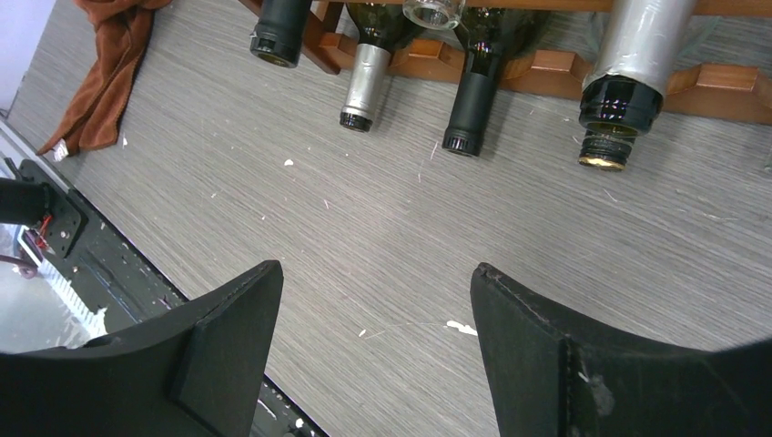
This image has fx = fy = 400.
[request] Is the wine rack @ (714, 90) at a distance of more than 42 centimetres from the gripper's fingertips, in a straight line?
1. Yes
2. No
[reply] 2.
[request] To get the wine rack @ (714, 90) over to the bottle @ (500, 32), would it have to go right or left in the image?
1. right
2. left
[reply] 2.
